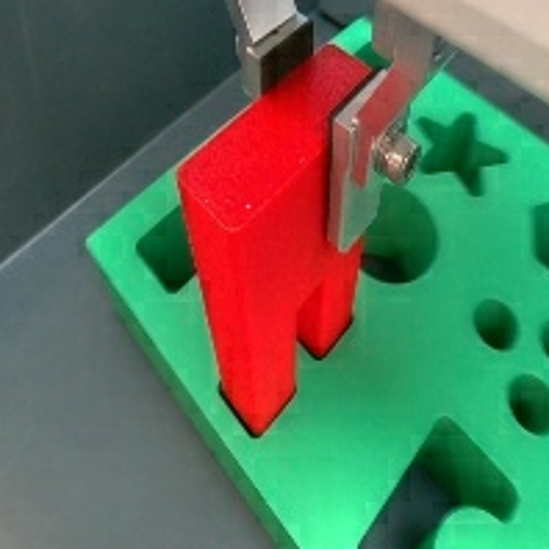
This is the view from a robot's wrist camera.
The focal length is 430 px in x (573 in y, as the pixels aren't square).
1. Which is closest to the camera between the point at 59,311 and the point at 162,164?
point at 59,311
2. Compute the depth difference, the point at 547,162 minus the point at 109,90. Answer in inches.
-1.9
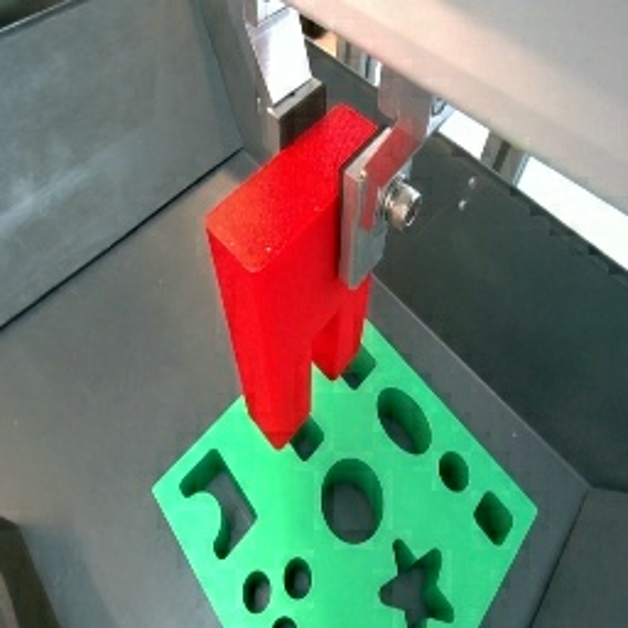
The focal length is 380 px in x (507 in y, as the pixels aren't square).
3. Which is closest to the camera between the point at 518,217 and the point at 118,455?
point at 518,217
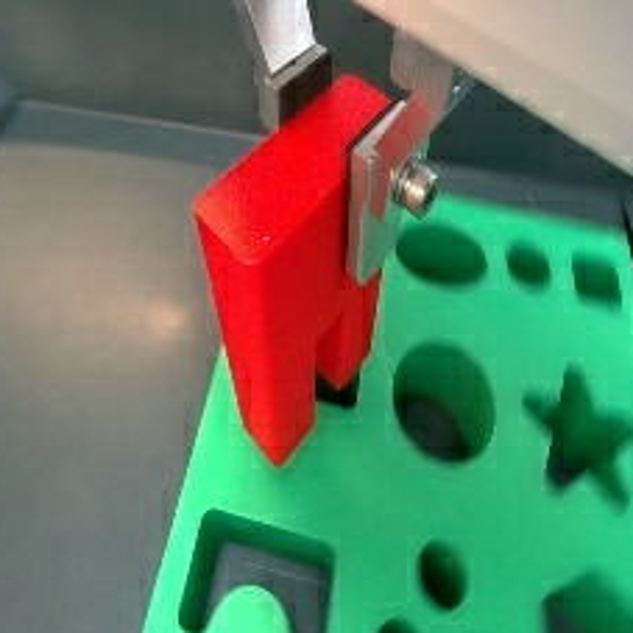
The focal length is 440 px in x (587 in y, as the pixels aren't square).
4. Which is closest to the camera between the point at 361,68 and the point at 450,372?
point at 450,372
